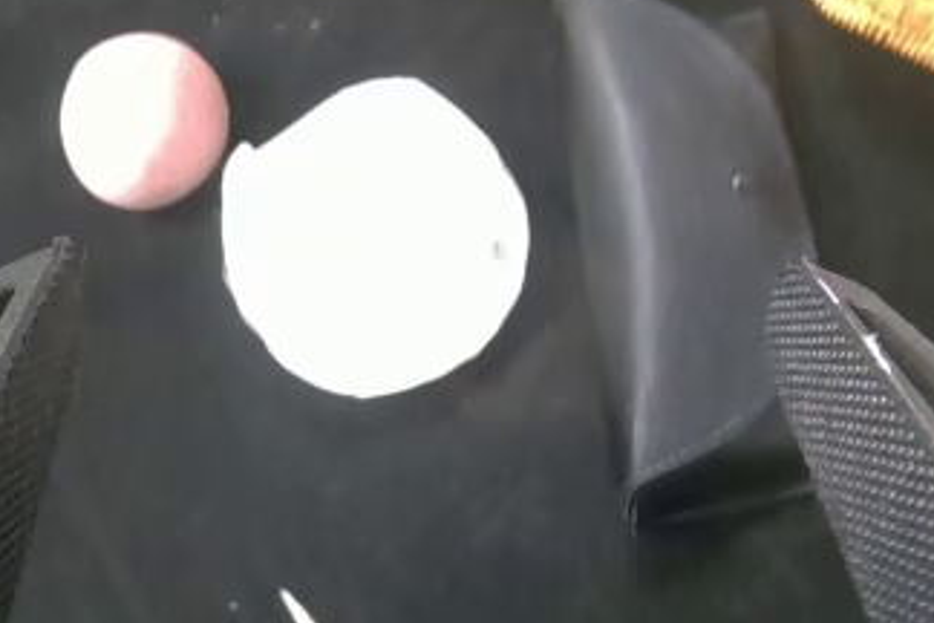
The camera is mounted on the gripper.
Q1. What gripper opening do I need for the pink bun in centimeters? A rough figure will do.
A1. 6

